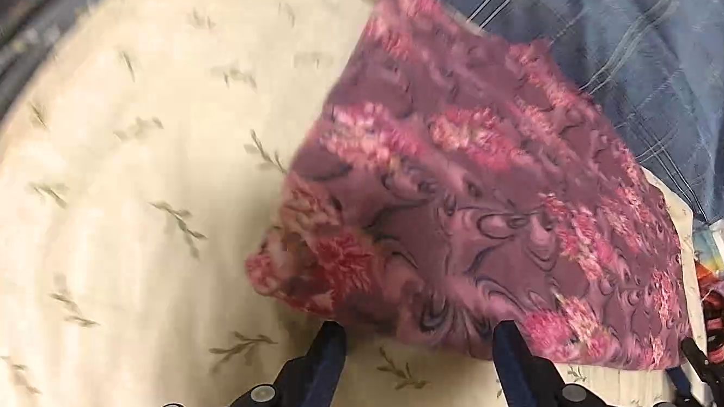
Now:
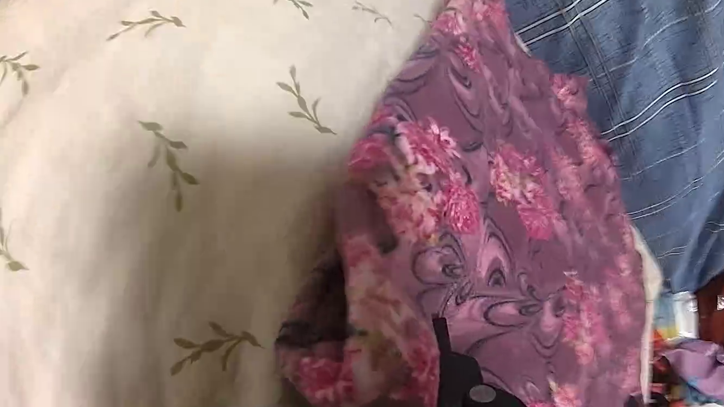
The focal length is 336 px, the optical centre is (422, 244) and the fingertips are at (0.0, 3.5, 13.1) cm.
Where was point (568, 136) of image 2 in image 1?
[531, 87]
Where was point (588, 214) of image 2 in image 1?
[566, 151]
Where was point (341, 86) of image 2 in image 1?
[297, 132]
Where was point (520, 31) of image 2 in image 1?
[471, 17]
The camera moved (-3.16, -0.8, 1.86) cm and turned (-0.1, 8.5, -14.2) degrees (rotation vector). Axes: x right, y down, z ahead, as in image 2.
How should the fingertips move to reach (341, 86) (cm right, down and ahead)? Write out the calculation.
In image 1: (297, 132)
Lens distortion: large, but it has little effect on this depth
With the camera's turn undone = (297, 132) rotated by (0.1, -8.5, 14.2) degrees = (271, 89)
Parallax in x = 271 - 341 = -70 px
Pixels from centre = 271 - 422 = -151 px
Depth = (focal length × move right - pixels from centre × move ahead) / parallax = (336 × (-3.16) - (-151) × 1.86) / (-70) = (-1061.76 - (-280.86)) / (-70) = -780.9 / (-70) = 11.2 cm
Right of the camera ≈ -3.0 cm
Down from the camera ≈ -5.9 cm
From the fingertips = (right, down, depth) - fingertips = (-3.0, -5.9, 11.2) - (0.0, 3.5, 13.1) = (-3.0, -9.4, -1.9) cm
Between the fingers? no
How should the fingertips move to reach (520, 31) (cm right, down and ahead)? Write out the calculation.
In image 1: (471, 17)
Lens distortion: large, but it has little effect on this depth
With the camera's turn undone = (471, 17) rotated by (0.1, -8.5, 14.2) degrees = (474, 34)
Parallax in x = 474 - 520 = -46 px
Pixels from centre = 474 - 422 = 52 px
Depth = (focal length × move right - pixels from centre × move ahead) / parallax = (336 × (-3.16) - 52 × 1.86) / (-46) = (-1061.76 - 96.72) / (-46) = -1158.48 / (-46) = 25.2 cm
Right of the camera ≈ 9.0 cm
Down from the camera ≈ -19.4 cm
From the fingertips = (right, down, depth) - fingertips = (9.0, -19.4, 25.2) - (0.0, 3.5, 13.1) = (9.0, -22.9, 12.1) cm
Between the fingers? no
